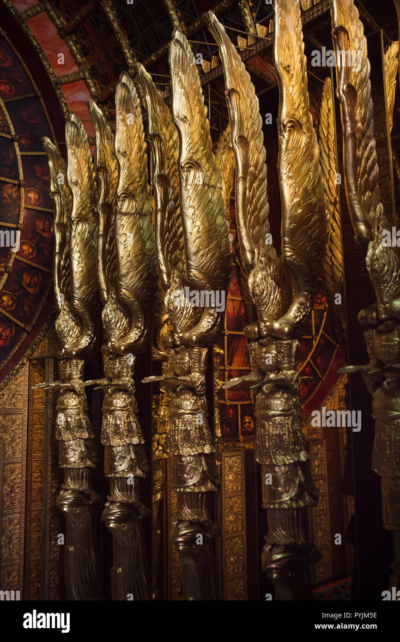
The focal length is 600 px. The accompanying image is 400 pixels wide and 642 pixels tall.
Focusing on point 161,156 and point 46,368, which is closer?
point 161,156

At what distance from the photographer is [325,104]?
423cm

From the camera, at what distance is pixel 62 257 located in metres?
5.32

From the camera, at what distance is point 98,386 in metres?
4.82

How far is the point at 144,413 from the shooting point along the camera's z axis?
15.4ft

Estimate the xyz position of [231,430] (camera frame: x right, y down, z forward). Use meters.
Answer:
(0.25, 0.88, 4.79)

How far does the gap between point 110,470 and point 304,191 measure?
2438mm

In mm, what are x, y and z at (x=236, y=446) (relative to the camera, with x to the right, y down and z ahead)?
(291, 1012, 4797)

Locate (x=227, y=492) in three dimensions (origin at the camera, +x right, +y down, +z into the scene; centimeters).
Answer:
(22, 136, 475)

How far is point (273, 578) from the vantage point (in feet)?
10.6

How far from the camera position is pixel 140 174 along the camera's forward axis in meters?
4.58

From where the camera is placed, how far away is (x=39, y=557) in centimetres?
554

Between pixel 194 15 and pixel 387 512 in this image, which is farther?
pixel 194 15

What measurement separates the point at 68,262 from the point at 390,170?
308 cm

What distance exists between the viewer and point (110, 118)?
256 inches

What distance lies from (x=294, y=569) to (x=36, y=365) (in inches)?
133

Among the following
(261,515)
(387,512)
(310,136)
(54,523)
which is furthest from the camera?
(54,523)

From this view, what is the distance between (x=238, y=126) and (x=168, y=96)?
7.07ft

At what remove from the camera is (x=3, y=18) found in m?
6.04

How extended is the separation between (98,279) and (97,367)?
3.09ft

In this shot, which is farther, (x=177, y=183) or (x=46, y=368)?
(x=46, y=368)

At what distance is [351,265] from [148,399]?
6.41ft

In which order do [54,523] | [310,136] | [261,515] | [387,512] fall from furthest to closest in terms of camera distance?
1. [54,523]
2. [261,515]
3. [310,136]
4. [387,512]
